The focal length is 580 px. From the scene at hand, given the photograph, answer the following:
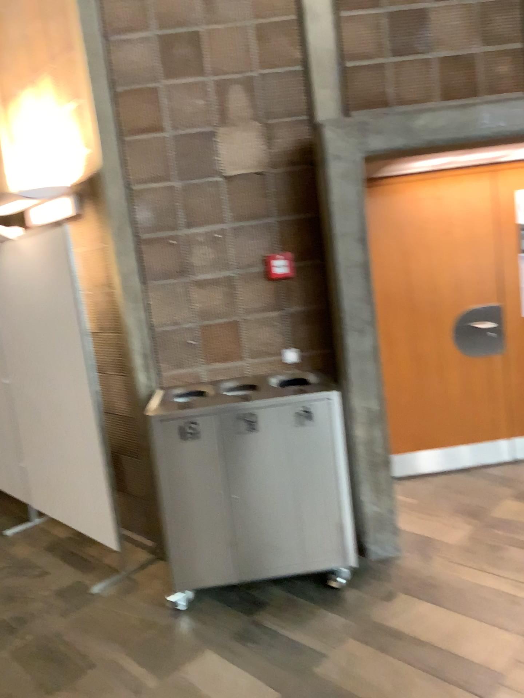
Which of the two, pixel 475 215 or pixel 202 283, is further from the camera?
pixel 475 215

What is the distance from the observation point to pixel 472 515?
3332 millimetres

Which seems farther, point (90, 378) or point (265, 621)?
point (90, 378)

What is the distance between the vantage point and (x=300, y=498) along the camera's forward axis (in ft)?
9.07

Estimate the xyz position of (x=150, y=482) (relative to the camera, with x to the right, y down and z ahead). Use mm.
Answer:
(-607, 776, 3164)

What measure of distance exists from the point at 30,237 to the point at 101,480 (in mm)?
1396

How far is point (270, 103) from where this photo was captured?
121 inches

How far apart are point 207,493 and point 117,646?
0.76m

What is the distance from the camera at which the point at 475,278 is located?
4.00m

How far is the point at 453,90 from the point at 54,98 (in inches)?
85.8

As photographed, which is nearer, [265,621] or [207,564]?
[265,621]

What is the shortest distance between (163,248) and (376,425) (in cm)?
149

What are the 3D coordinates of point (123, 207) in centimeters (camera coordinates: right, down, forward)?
(-74, -72, 308)

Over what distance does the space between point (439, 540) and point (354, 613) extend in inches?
30.2

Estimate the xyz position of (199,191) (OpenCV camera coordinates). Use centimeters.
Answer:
(-33, -81, 311)

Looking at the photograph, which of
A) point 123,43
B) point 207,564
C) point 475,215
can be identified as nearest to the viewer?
point 207,564

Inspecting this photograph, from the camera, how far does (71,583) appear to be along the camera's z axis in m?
3.12

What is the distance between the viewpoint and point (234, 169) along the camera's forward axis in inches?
122

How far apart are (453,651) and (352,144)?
2276 mm

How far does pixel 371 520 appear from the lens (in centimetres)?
305

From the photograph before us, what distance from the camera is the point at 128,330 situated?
3.14 m

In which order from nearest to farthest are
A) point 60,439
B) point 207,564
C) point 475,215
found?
point 207,564, point 60,439, point 475,215

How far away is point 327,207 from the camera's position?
112 inches
